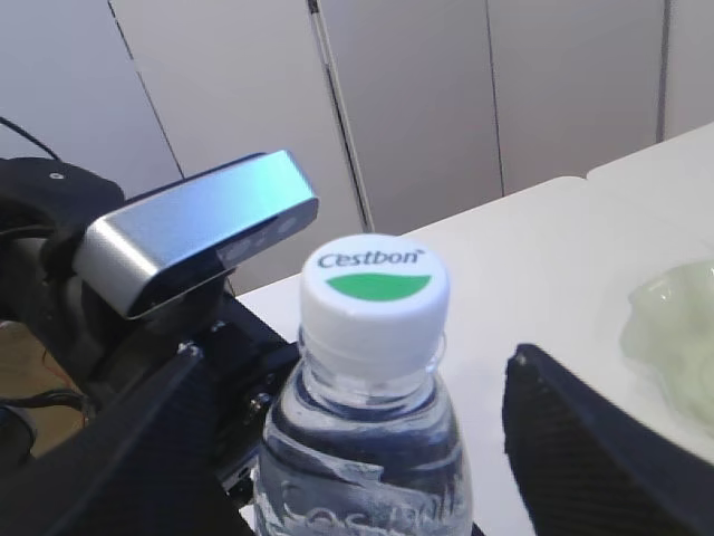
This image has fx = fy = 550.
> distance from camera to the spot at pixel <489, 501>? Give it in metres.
0.43
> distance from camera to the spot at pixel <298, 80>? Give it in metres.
1.21
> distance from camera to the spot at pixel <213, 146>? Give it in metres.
1.27
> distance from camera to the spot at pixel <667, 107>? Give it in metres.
1.53
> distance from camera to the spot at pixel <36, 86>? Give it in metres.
1.16
